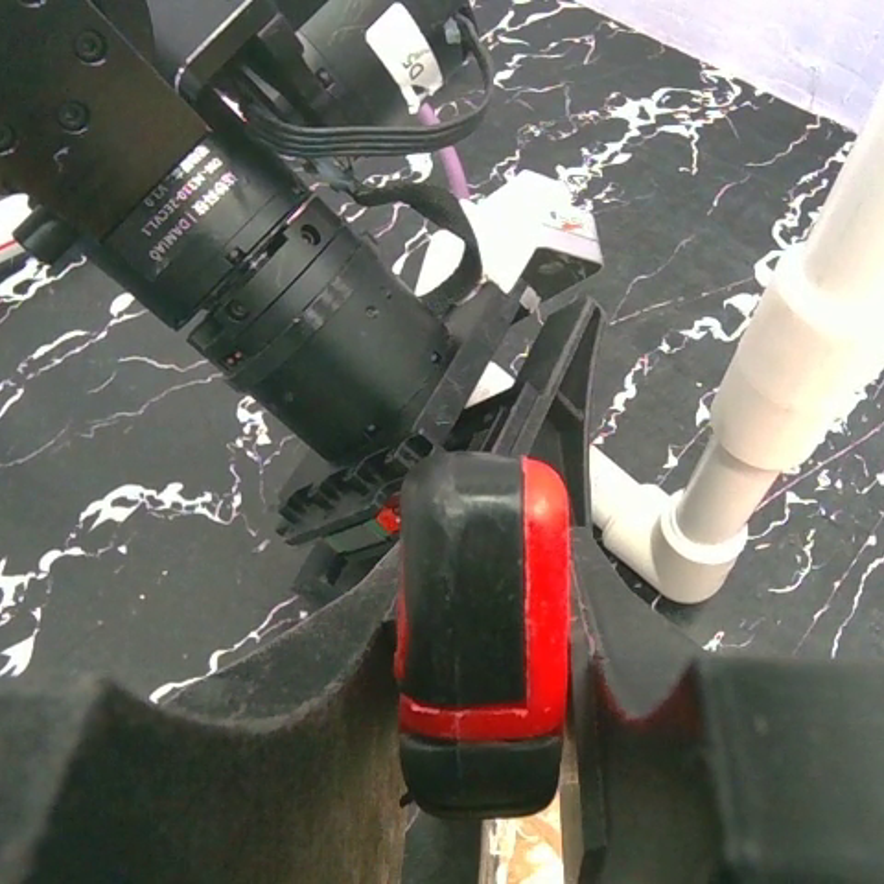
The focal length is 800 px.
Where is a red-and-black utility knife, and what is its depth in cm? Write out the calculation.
Pixel: (487, 501)
Edge pixels: (479, 817), (485, 454)
Apparent span = √((485 - 479)² + (817 - 454)²) = 363 px
Real span ≈ 4.3 cm
Depth = focal length × real span / apparent span = 800 × 4.3 / 363 = 9.5 cm
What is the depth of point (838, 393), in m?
0.209
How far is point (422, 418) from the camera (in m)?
0.215
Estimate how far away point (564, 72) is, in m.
0.560
